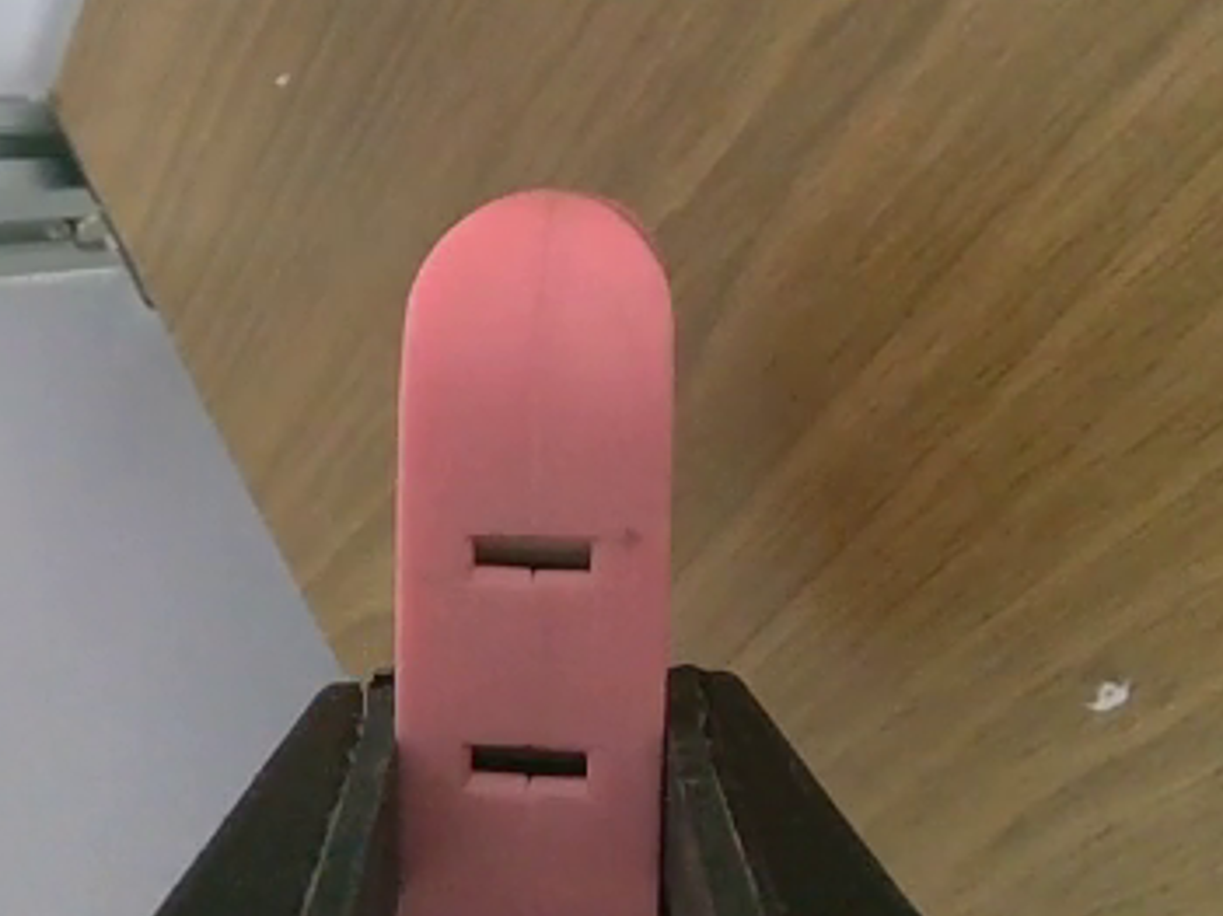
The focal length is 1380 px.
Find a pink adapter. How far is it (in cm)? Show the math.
Pixel: (536, 361)
Edges: (397, 606), (666, 614)
Span in the image = sqrt((666 - 397)**2 + (614 - 606)**2) = 269 px
Real span ~ 1.6 cm
Distance from the camera = focal length * real span / span in the image = 1380 * 1.6 / 269 = 8.2 cm
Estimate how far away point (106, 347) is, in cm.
29.2
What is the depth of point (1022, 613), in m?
0.128
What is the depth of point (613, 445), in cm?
8.2
